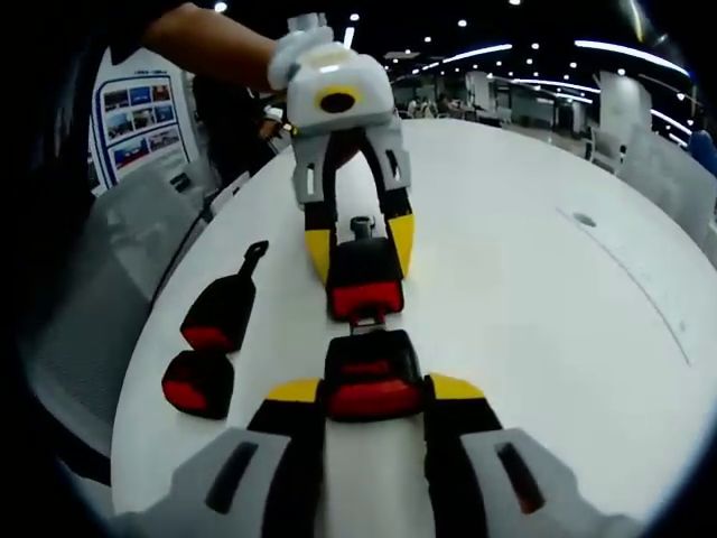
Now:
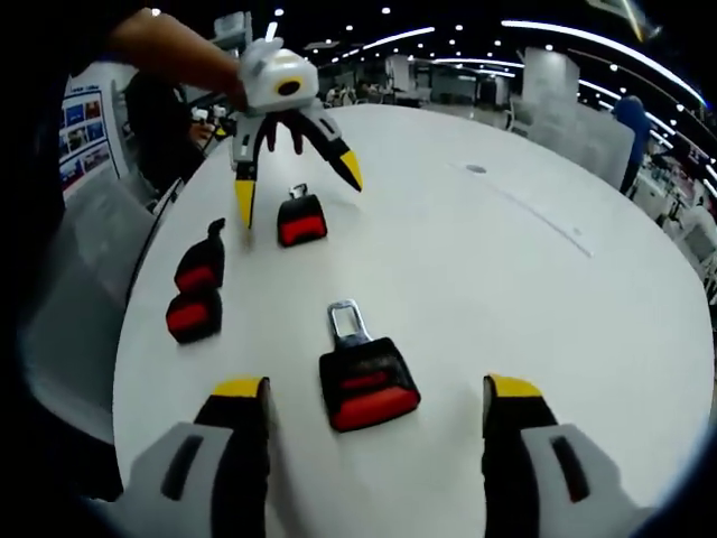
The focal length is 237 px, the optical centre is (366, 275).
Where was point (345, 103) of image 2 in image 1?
[427, 116]
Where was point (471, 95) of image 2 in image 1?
[549, 120]
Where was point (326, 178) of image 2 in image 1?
hidden
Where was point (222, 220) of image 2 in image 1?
[265, 243]
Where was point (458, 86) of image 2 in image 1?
[537, 109]
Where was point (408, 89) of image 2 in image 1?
[488, 107]
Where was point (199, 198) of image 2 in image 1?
[251, 206]
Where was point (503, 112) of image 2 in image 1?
[581, 140]
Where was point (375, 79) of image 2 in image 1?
[456, 94]
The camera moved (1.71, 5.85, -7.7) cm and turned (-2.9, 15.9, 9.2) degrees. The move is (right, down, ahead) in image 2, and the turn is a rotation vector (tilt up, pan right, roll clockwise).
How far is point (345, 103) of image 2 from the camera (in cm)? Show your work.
In image 1: (427, 116)
Lens distortion: too large to triangulate
Depth by eye ≈ 440.1 cm
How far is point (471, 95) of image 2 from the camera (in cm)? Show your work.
In image 1: (549, 120)
Lens distortion: too large to triangulate
Depth by eye ≈ 411.2 cm
